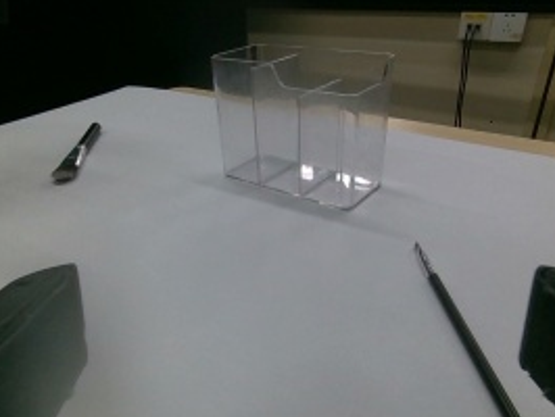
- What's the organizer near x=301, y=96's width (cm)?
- 13.0 centimetres
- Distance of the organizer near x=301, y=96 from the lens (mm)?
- 309 millimetres
